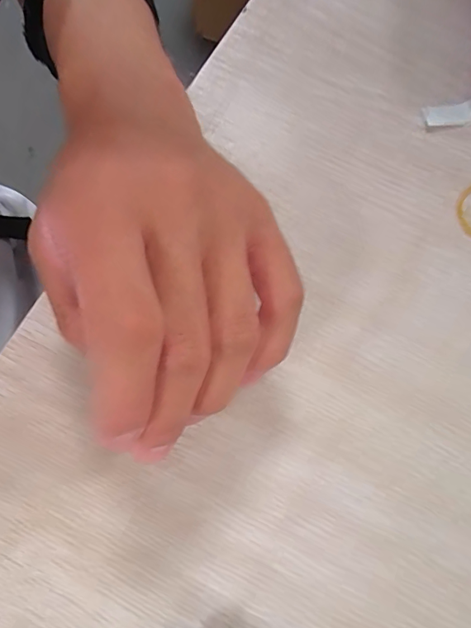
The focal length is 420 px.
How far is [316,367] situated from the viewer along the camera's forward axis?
188 millimetres

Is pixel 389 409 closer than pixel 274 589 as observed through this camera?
No

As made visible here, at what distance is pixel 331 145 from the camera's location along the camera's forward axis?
22.8 centimetres

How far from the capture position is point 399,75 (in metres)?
0.238

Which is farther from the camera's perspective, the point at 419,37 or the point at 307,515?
the point at 419,37

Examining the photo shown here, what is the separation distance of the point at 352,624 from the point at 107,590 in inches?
3.95

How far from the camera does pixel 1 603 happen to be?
0.157 metres

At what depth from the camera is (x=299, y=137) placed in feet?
0.756

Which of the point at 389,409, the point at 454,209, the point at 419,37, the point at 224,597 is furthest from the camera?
the point at 419,37

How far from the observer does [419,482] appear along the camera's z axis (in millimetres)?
171

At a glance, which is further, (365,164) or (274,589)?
(365,164)

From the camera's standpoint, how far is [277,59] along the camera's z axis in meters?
0.243

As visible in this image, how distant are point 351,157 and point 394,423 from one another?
0.136 m

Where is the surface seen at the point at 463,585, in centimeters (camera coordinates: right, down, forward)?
(9.4, 11.1, 15.7)

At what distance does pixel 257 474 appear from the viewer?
17.3 centimetres

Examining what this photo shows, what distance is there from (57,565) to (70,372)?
0.081 m

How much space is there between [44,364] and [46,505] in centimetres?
6.1

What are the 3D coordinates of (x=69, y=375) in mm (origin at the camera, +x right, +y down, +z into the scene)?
(-75, 29, 187)

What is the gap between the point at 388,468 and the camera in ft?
0.569

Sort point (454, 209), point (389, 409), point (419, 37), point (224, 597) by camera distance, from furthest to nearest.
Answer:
point (419, 37)
point (454, 209)
point (389, 409)
point (224, 597)

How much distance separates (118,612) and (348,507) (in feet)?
0.339

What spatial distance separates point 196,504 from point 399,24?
0.276 meters

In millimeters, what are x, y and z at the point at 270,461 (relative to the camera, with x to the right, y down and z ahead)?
(15, 65, 175)
